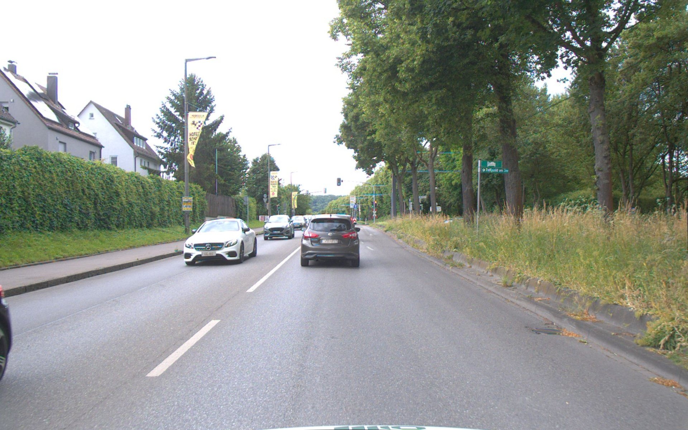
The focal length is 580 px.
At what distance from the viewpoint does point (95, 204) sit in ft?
88.3

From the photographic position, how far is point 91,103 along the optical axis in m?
65.6

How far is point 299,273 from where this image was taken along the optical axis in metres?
15.3

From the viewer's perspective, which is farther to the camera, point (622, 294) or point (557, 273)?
point (557, 273)

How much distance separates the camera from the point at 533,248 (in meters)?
12.0

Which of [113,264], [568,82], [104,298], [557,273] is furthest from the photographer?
[113,264]

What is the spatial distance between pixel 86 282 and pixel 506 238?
10548 millimetres

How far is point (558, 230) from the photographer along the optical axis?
13113 millimetres

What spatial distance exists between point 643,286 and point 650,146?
118ft

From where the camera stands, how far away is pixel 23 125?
4563 cm

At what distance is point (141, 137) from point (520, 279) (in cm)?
6506

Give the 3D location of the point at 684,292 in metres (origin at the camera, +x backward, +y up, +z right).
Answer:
(-6.94, -0.92, 4.02)

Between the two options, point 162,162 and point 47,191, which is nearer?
point 47,191

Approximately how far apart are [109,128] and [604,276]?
65.9 meters

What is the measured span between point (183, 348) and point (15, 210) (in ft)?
54.7

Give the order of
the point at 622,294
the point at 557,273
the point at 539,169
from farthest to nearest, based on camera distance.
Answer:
the point at 539,169
the point at 557,273
the point at 622,294

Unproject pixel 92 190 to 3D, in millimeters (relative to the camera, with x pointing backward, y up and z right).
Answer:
(-26425, 939, -11746)

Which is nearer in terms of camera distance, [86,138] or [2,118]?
[2,118]

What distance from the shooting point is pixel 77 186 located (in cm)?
2489

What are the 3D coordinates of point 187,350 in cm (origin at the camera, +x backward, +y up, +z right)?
(-652, -150, -183)

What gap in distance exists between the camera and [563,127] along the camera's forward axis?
43.8m

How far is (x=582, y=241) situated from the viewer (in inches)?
392

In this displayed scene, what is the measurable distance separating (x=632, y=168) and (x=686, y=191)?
594 cm
